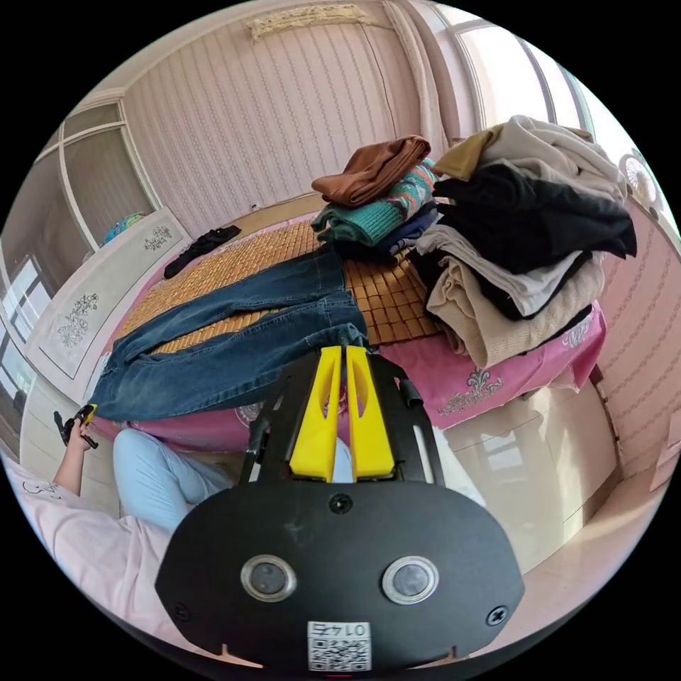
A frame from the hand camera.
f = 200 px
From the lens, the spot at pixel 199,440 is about 36 cm away.
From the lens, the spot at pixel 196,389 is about 34 cm away.
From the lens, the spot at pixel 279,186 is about 144 cm away.
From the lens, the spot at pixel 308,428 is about 7 cm away.
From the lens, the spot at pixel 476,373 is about 27 cm away.
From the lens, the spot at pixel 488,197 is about 16 cm away.
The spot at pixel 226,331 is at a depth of 44 cm.
